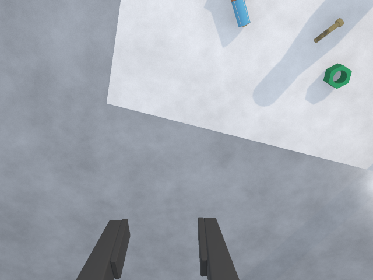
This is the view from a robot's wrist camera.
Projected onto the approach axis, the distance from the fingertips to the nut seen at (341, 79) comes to 9.6 inches.
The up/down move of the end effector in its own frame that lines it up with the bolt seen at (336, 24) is 2.5 inches up.
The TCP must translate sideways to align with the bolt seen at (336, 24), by 7.5 inches right.
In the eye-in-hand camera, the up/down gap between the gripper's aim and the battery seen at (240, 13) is 2.9 inches up.
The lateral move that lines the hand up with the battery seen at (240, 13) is 2.9 inches right.
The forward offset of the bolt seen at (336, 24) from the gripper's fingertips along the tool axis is 9.7 inches.
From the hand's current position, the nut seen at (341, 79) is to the right.
